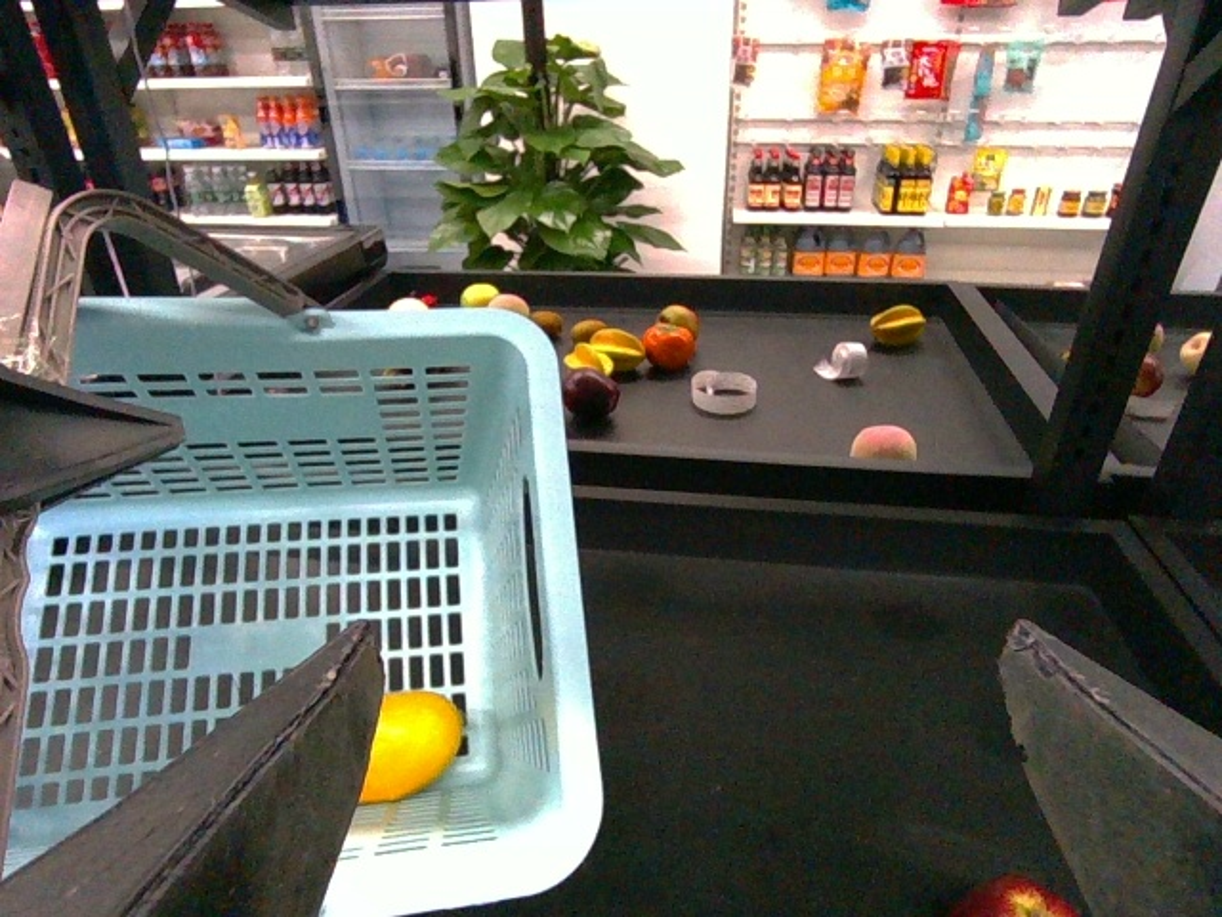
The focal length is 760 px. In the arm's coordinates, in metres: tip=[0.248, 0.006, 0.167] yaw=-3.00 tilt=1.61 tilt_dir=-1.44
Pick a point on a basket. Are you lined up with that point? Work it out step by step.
Basket: pixel (371, 463)
Spot straight below the gripper: below the picture
Error right in the picture ≈ -0.175 m
Error up in the picture ≈ 0.379 m
Picture right, in the arm's axes = (cos(yaw), sin(yaw)) = (cos(-3.00), sin(-3.00)) = (-0.990, -0.141)
Picture up, in the arm's axes = (-sin(yaw), cos(yaw)) = (0.141, -0.990)
Move = error right * picture right + error up * picture up = -0.175 * (-0.990, -0.141) + 0.379 * (0.141, -0.990) = (0.227, -0.351) m
Goal = tip + move = (0.248, 0.006) + (0.227, -0.351) = (0.475, -0.345) m
Distance to move = sqrt(0.227^2 + (-0.351)^2) = 0.418 m
Lined up (within 0.02 m)? 0.418 >= 0.02, so no
